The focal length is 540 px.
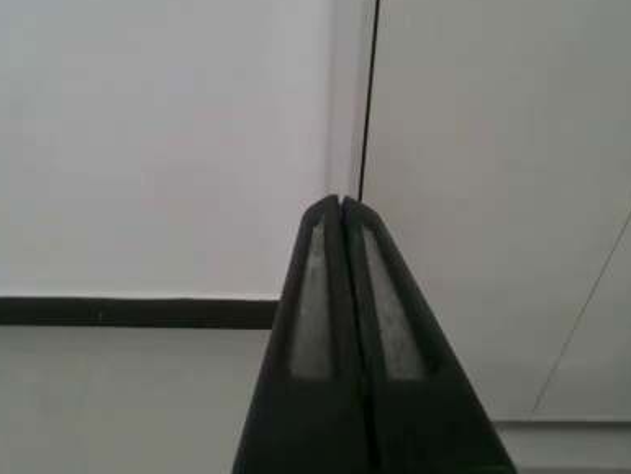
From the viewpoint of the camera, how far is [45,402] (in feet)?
2.44

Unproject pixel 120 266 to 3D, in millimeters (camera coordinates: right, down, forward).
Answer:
(-285, 42, 772)

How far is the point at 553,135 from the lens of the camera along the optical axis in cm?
38.5

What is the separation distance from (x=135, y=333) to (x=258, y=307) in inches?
7.88

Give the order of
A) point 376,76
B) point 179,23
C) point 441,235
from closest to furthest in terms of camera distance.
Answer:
point 376,76, point 441,235, point 179,23

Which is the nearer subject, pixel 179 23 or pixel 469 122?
pixel 469 122

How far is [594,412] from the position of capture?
631 millimetres

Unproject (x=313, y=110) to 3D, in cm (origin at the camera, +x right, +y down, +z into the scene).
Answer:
(-0.3, -14.9, 63.2)

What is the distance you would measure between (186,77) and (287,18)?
0.13 metres

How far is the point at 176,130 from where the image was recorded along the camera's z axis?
0.64 metres

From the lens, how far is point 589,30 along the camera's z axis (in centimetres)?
33.9

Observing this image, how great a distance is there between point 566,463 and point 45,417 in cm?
71.4

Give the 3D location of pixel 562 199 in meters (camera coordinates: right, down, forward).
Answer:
(0.191, -0.030, 0.422)

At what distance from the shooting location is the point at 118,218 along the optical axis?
719 mm

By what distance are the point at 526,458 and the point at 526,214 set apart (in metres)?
0.45

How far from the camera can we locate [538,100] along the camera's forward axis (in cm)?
36.7

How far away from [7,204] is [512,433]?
29.35 inches

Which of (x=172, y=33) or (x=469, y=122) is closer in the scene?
(x=469, y=122)

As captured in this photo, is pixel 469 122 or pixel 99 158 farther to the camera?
pixel 99 158

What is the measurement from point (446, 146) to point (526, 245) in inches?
5.00

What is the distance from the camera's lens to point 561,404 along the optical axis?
2.021 feet

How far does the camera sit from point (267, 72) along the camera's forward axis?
60.3 centimetres

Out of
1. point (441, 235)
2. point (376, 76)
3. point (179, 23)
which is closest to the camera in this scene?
point (376, 76)
